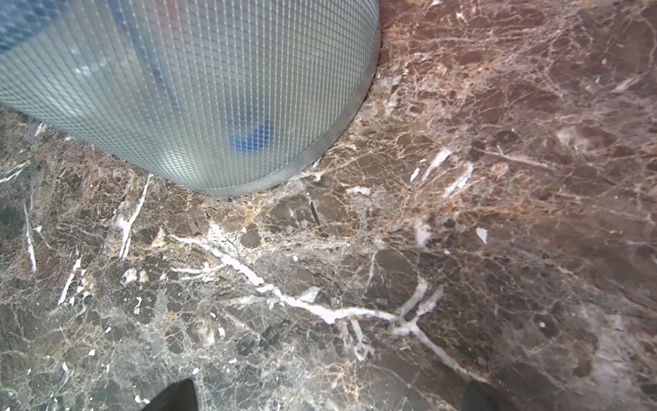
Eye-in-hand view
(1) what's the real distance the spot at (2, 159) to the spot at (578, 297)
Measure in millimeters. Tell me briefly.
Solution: The 3D distance between the spot at (2, 159) and the spot at (578, 297) comes to 561 millimeters.
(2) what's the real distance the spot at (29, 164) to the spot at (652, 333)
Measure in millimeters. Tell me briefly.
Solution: The 3D distance between the spot at (29, 164) and the spot at (652, 333) comes to 529 millimeters.
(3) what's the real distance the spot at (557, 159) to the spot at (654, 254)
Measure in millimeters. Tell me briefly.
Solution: The 3D distance between the spot at (557, 159) and the spot at (654, 254) comes to 57 millimeters.
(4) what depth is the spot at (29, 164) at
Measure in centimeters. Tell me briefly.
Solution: The camera is separated from the spot at (29, 164) by 34.2 centimeters.
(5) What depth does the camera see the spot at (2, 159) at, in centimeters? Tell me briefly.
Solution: The estimated depth of the spot at (2, 159) from the camera is 36.5 centimeters.
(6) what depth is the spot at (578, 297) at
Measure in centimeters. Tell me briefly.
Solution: The spot at (578, 297) has a depth from the camera of 14.2 centimeters.
